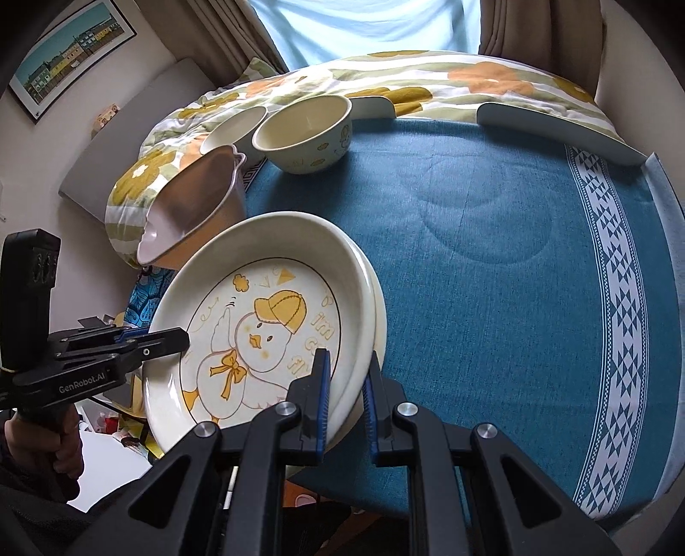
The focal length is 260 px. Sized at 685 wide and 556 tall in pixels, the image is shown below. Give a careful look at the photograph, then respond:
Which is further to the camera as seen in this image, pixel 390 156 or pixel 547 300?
pixel 390 156

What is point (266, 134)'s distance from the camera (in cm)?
23.5

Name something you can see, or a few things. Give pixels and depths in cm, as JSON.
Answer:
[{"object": "blue patterned cloth", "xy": [492, 256], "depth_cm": 16.3}, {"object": "floral quilt", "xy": [428, 81], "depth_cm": 53.7}, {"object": "pink two-handled bowl", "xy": [192, 210], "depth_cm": 29.6}, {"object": "yellow duck drawing", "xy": [266, 324], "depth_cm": 16.3}]

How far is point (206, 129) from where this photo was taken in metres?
0.72

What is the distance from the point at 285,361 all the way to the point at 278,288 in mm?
50

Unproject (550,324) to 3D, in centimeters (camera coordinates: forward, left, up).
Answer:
(13.2, -13.6, -2.2)

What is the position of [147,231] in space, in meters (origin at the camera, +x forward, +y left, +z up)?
(0.235, 0.223, 0.070)

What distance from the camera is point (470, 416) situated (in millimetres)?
128

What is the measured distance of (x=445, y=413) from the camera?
0.438 ft

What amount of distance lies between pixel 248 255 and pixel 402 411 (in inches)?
6.22

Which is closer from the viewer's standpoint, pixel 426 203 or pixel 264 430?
pixel 264 430

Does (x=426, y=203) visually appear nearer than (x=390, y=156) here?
Yes

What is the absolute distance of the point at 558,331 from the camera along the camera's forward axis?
12.8cm

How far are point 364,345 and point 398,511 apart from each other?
11.3cm

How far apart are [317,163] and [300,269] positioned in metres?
0.12

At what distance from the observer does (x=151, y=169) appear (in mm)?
624

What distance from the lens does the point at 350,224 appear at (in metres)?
0.21

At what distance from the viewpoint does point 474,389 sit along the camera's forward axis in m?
0.13
